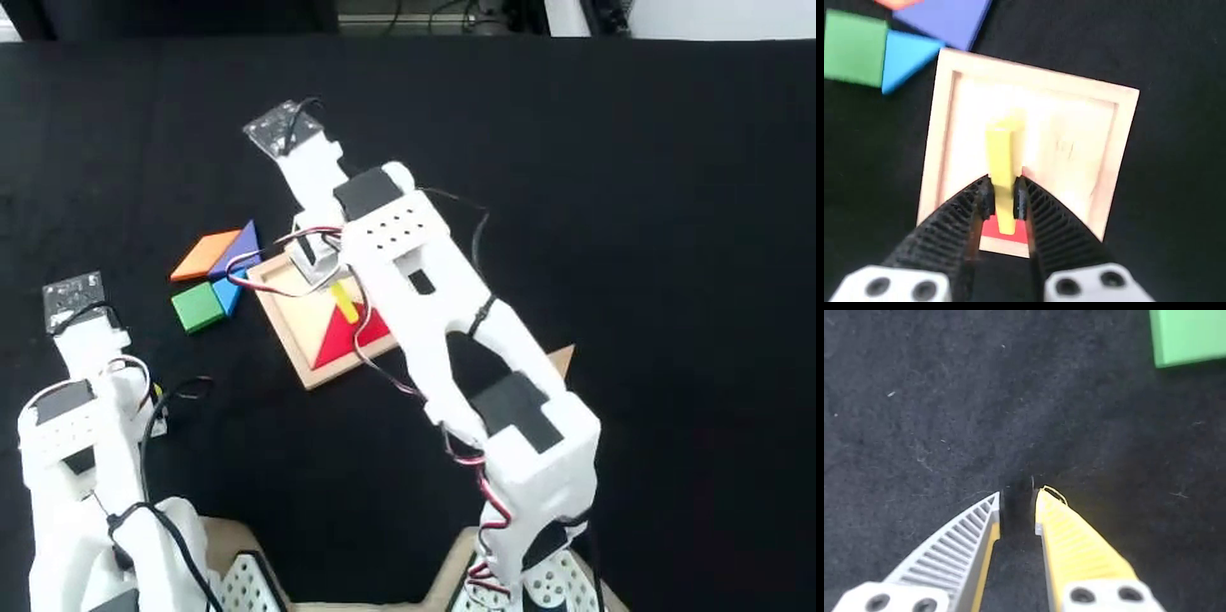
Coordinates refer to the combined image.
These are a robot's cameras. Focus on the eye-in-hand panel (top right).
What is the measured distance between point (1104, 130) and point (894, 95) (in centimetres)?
13.5

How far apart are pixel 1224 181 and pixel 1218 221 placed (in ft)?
0.093

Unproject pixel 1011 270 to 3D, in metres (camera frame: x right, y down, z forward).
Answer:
(-0.007, 0.087, 0.201)

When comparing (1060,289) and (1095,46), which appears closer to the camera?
(1060,289)

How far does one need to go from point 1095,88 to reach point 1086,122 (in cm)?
2.2

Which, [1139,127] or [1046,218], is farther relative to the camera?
[1139,127]

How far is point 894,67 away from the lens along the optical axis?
173mm

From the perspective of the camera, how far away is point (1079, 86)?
7.04 inches

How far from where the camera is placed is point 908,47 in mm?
172

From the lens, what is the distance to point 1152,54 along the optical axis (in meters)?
0.179

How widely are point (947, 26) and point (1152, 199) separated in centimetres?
17.2

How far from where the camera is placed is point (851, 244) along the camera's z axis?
0.637 feet

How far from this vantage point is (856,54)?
0.172 meters

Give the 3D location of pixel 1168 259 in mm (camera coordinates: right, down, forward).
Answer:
(104, 79, 201)

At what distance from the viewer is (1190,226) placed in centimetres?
19.7

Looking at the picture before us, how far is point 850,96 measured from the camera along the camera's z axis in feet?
0.587
